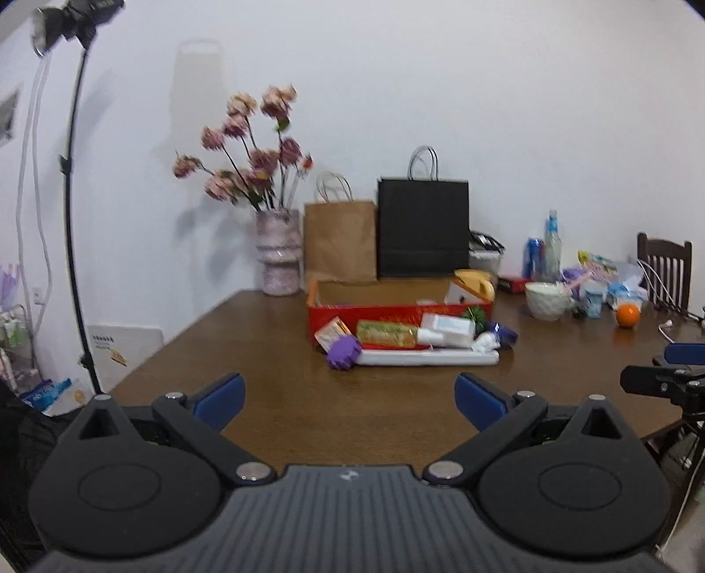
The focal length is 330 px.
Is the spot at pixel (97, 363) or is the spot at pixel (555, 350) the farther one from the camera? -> the spot at pixel (97, 363)
